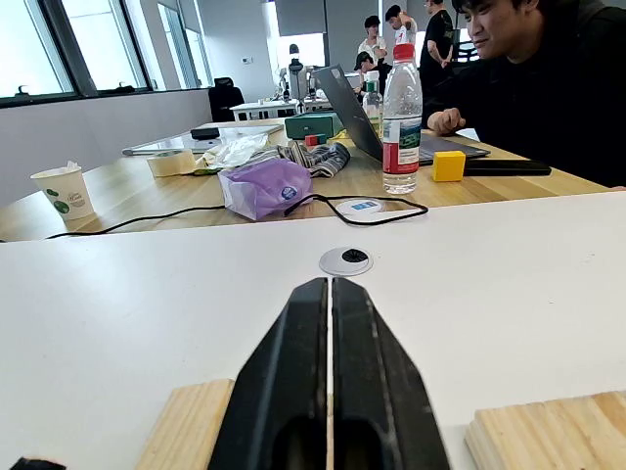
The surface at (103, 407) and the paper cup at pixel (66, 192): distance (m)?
0.507

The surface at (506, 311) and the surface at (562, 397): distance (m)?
0.078

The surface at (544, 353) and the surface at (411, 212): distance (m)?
0.254

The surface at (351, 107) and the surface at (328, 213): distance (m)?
0.372

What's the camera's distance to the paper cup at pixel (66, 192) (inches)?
20.8

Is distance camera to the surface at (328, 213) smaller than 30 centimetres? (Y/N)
N.

